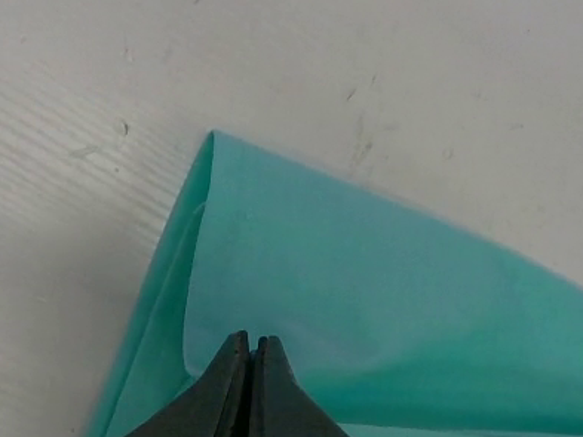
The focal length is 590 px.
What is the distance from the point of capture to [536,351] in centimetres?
26.7

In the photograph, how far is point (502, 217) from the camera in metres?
0.264

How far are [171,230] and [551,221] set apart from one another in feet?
0.571

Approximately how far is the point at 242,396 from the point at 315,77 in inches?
6.33

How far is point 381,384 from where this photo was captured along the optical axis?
24.3 cm

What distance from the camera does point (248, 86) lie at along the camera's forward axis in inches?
8.94

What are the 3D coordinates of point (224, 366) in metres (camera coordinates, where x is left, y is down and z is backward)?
(0.013, 0.029, -0.113)

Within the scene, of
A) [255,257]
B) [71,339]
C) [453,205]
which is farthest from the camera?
[453,205]

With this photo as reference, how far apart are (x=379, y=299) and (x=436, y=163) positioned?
64 mm

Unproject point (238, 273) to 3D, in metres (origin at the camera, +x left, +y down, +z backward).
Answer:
(0.021, 0.021, -0.224)

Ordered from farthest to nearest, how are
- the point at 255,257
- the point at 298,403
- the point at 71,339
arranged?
the point at 255,257
the point at 71,339
the point at 298,403

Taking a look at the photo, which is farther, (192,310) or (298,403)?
(192,310)

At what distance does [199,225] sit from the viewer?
0.220 meters

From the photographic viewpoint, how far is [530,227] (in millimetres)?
269

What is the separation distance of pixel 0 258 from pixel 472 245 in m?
0.189

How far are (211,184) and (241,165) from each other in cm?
1.4

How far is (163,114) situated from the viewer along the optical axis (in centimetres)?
21.6

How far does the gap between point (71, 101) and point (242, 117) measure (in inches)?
2.41

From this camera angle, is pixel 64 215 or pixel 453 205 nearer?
pixel 64 215

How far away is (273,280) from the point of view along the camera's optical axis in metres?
0.228

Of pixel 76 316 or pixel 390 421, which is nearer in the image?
pixel 76 316

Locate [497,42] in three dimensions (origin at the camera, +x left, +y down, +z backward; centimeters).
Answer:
(-9.0, -7.6, -26.4)

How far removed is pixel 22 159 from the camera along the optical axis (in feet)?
0.657
